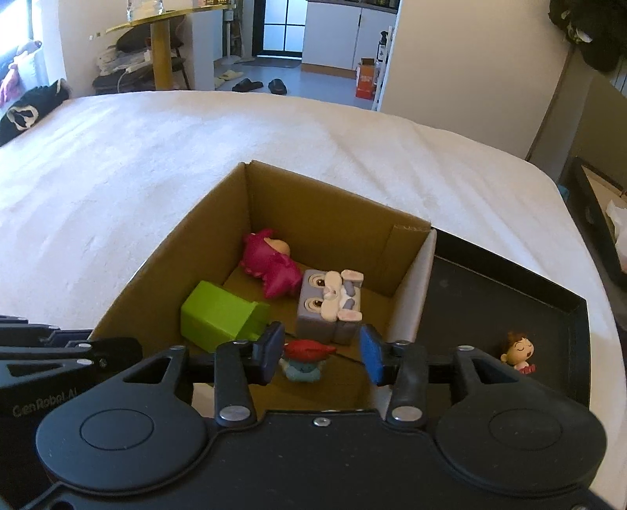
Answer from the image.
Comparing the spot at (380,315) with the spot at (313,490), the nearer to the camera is the spot at (313,490).
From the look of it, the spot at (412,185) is 41.4 cm from the camera.
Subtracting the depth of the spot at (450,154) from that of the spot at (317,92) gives 146.8 cm.
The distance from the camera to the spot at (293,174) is 21.3 cm.
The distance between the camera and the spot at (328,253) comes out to 24.7 cm.
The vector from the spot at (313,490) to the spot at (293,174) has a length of 20.4 cm.
